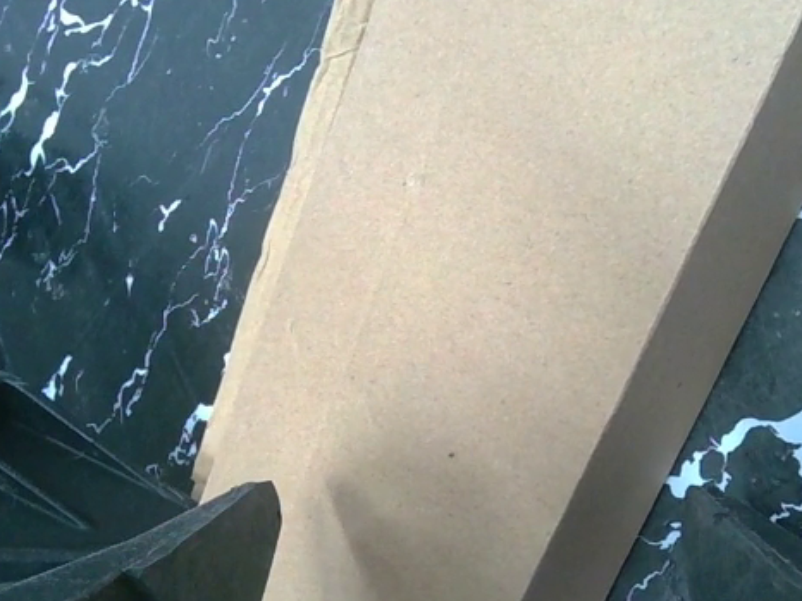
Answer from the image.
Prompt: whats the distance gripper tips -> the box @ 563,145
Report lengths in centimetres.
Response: 7.0

